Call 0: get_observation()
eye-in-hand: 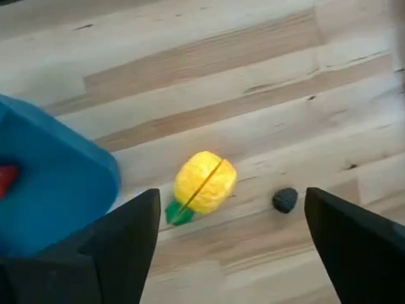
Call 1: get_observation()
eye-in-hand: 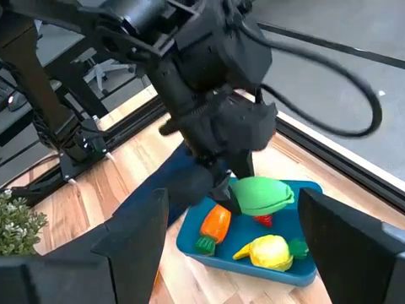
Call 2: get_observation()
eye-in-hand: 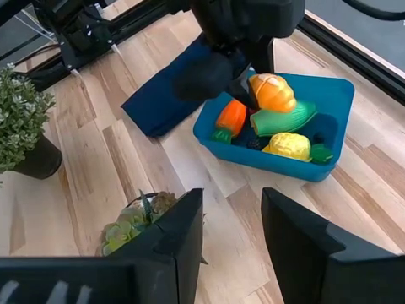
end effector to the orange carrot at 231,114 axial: 0.306m
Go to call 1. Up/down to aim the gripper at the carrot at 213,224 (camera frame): down
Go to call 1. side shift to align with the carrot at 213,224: left by 0.006m
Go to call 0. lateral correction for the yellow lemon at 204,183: left
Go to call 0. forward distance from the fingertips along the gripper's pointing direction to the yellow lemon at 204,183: 0.107m
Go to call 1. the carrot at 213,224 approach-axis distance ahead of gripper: 0.253m
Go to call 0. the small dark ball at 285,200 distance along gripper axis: 0.140m
